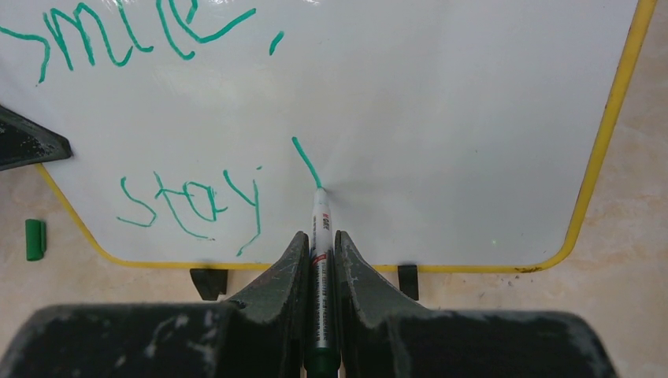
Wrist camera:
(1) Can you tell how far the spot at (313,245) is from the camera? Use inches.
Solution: That's 5.4 inches.
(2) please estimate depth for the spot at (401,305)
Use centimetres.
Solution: Roughly 7.8 centimetres from the viewpoint.
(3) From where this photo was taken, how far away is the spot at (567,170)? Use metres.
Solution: The camera is 0.192 metres from the spot at (567,170).
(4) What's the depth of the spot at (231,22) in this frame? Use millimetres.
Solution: Roughly 166 millimetres.
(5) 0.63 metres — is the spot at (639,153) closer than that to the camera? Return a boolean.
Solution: true
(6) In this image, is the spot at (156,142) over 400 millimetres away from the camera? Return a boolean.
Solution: false
